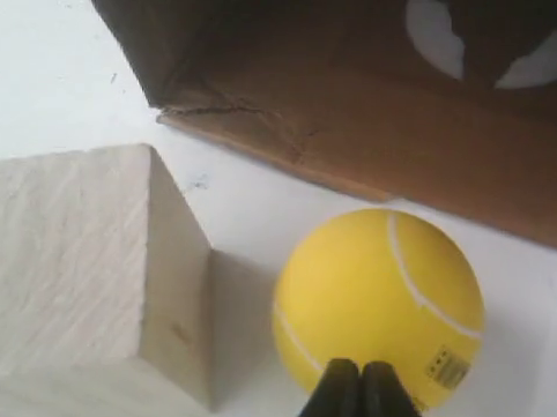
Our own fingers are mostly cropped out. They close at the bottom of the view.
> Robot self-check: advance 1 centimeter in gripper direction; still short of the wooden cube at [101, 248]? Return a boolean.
true
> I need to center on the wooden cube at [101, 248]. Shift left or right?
left
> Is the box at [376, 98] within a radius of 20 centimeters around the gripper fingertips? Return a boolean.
true
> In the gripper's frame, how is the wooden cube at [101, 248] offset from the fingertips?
left: 6.2 centimeters, up: 2.4 centimeters, forward: 3.1 centimeters
